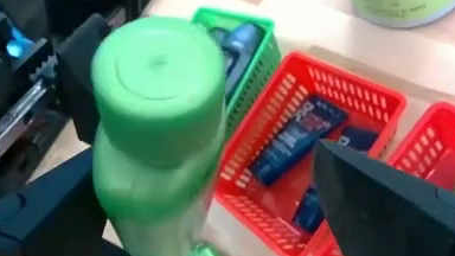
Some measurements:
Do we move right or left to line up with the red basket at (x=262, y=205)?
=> Right
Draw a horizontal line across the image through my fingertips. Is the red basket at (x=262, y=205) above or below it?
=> Below
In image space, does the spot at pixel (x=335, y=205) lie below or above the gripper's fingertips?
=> Below
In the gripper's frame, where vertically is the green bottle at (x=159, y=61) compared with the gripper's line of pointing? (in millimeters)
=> 37mm up
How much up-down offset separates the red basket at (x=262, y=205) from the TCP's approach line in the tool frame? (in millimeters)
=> 173mm down
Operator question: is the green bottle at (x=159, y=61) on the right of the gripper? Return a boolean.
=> False
